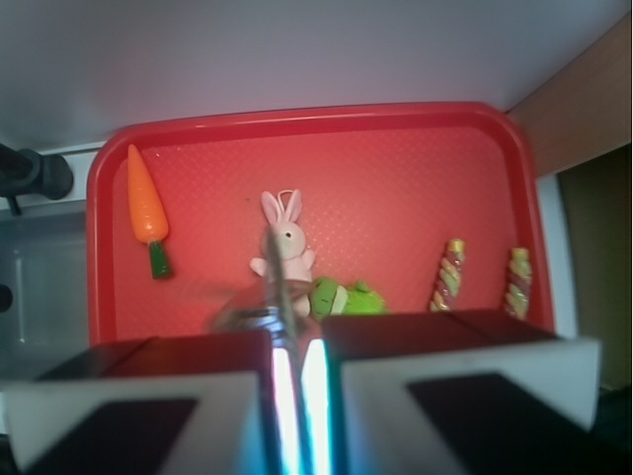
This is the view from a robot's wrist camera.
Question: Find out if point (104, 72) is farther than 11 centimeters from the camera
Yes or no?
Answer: Yes.

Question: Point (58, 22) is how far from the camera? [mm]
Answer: 167 millimeters.

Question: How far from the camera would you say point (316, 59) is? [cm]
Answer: 23 centimeters.

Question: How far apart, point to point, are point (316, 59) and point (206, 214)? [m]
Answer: 0.16 meters.

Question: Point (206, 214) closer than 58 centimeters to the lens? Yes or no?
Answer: Yes.

